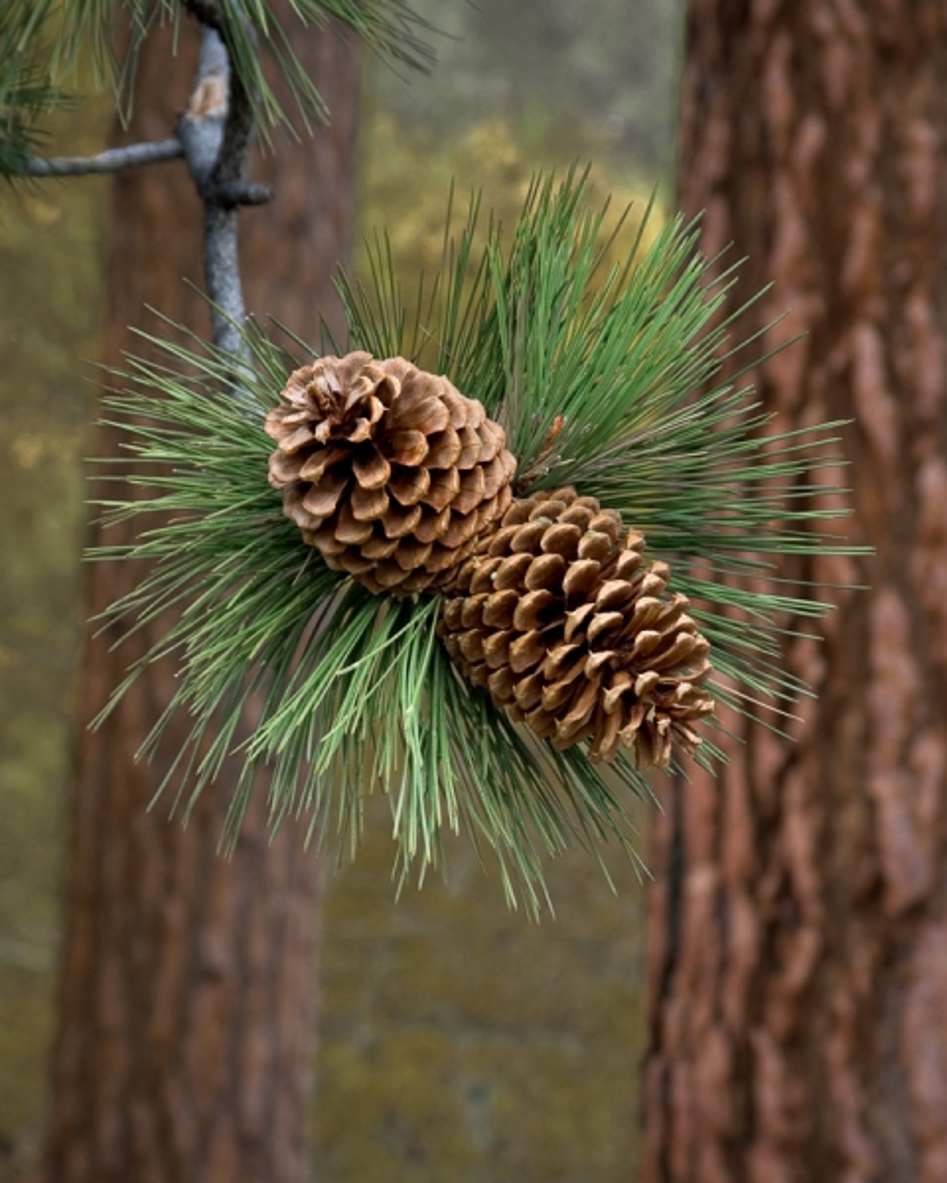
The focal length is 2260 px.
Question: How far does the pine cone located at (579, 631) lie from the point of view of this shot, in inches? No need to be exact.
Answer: The depth is 31 in.

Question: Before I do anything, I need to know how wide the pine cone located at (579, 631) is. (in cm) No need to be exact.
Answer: Probably around 8 cm.

